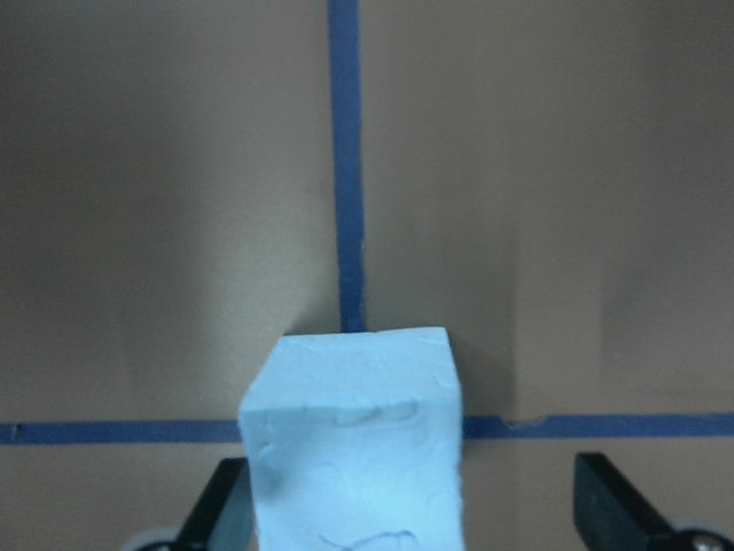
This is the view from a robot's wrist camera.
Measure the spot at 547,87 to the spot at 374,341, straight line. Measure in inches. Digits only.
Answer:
4.0
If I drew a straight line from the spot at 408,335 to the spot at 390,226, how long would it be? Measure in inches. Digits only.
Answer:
1.5
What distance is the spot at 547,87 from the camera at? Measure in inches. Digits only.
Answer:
6.8
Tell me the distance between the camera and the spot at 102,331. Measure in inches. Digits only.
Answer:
8.0
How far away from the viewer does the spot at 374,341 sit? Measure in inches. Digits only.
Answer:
7.3
